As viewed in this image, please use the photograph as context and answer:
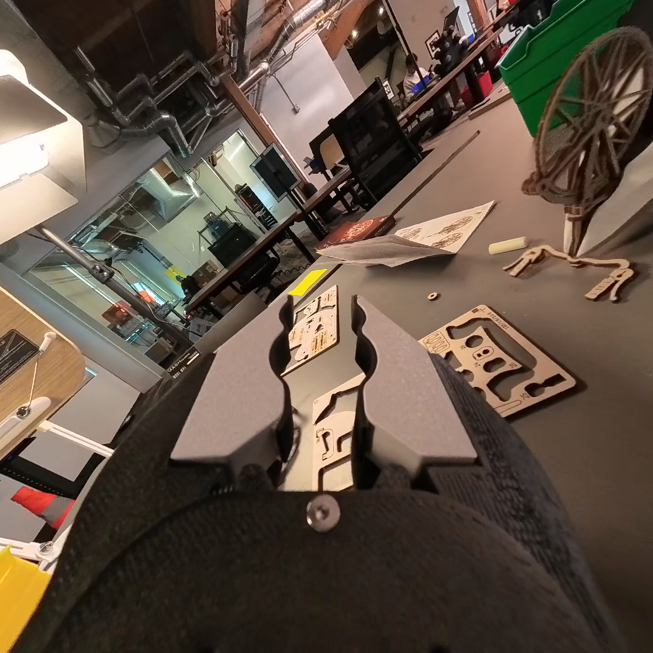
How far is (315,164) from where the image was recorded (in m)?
4.22

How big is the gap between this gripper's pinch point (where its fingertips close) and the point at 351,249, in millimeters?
187

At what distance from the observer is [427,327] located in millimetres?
236

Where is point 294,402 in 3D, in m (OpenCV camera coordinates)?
(-0.033, 0.079, 0.285)

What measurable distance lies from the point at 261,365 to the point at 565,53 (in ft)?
1.54

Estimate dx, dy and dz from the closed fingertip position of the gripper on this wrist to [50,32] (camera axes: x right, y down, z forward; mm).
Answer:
(-2661, -2816, 2489)

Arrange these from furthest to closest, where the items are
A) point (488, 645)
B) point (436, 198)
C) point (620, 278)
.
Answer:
1. point (436, 198)
2. point (620, 278)
3. point (488, 645)

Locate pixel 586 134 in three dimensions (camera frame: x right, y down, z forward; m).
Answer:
(0.128, -0.095, 0.135)

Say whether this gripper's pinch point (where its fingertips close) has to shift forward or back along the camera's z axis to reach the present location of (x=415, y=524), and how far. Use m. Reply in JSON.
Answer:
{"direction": "back", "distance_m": 0.103}

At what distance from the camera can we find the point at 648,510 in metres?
0.10

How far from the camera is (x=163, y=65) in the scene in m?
3.89

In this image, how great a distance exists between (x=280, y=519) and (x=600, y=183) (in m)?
0.22

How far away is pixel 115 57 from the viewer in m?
3.38

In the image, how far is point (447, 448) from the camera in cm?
6.5

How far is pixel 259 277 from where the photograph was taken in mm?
2909

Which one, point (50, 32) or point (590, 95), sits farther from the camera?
point (50, 32)

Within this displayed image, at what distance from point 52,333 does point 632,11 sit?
573 millimetres

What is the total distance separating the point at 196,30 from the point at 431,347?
17.669 ft

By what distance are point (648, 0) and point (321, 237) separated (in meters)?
2.45

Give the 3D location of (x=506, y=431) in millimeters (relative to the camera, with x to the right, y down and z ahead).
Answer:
(46, 27, 69)

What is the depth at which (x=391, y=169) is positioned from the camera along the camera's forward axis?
6.733ft

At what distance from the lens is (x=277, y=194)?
6.771 ft

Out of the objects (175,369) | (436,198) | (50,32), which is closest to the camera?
(436,198)

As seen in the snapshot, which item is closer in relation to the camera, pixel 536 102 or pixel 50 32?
pixel 536 102

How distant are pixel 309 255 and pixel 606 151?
264.4 centimetres

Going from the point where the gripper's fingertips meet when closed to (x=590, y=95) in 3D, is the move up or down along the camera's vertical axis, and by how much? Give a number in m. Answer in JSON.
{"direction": "up", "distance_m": 0.093}
